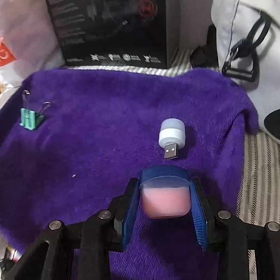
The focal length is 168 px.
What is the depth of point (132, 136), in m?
0.167
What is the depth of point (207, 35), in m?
0.251
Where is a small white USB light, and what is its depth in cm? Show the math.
Pixel: (171, 136)
Endpoints: (171, 158), (173, 118)
Apparent size = √((173 − 171)² + (158 − 118)²) = 40 px
Physical size ≈ 3.6 cm
Depth = focal length × physical size ÷ apparent size = 168 × 3.6 ÷ 40 = 15.1 cm
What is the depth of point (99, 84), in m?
0.190
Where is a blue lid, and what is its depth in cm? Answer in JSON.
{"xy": [164, 172], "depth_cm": 11.2}
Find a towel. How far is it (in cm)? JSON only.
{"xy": [96, 132], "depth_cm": 17.2}
